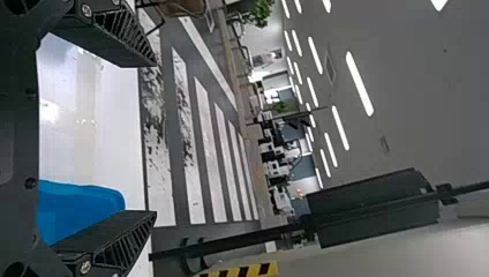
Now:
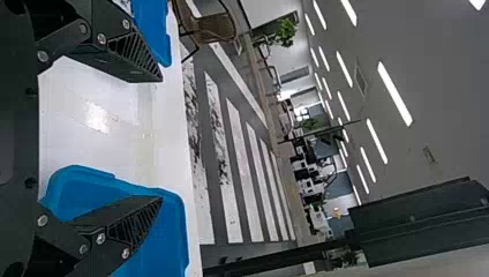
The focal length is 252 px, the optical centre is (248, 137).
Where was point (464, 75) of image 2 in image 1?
[420, 72]
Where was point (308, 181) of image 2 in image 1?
[274, 163]
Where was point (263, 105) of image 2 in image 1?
[233, 86]
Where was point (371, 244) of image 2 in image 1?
[325, 228]
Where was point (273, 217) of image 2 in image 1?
[238, 199]
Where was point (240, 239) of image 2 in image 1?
[203, 220]
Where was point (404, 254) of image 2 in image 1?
[352, 237]
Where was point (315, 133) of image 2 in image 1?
[283, 117]
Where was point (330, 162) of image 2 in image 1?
[296, 145]
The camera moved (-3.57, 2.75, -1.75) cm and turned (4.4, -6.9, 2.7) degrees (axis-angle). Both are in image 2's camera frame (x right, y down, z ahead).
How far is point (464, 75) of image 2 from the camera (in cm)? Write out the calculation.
Same point in image 1: (420, 72)
Lens distortion: small
Corrected for the turn = (420, 72) rotated by (-4.4, 6.9, -2.7) degrees = (462, 78)
Parallax in y = 78 − 75 = 3 px, too small to triangulate
Depth ≈ 249.2 cm
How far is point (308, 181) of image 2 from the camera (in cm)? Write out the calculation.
Same point in image 1: (274, 163)
Lens distortion: small
Corrected for the turn = (274, 163) rotated by (-4.4, 6.9, -2.7) degrees = (307, 181)
Parallax in x = 307 − 308 = -1 px, too small to triangulate
Depth ≈ 843.1 cm
